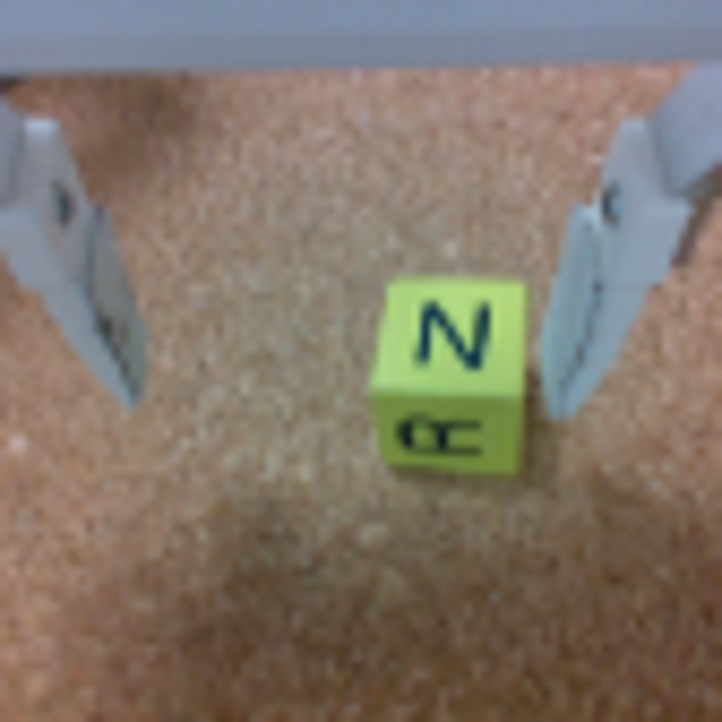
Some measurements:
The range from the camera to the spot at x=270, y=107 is 0.32 m.
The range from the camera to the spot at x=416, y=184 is 0.28 m.
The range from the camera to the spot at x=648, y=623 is 0.19 m.
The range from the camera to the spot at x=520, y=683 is 0.18 m.
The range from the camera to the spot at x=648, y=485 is 0.21 m.
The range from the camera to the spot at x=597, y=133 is 0.29 m.
